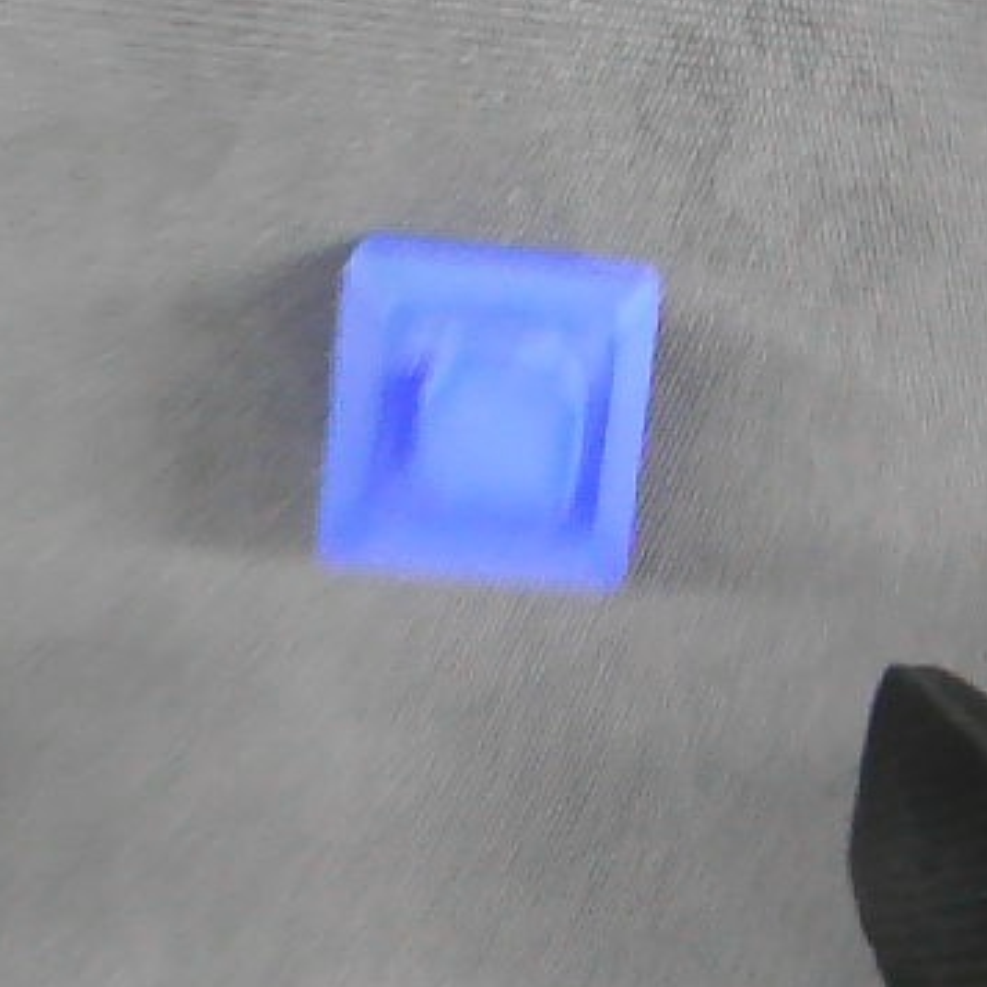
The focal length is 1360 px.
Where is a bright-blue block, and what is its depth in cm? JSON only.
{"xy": [487, 366], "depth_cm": 18.5}
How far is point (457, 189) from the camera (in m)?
0.270
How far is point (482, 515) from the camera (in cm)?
20.3
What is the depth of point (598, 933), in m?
0.292
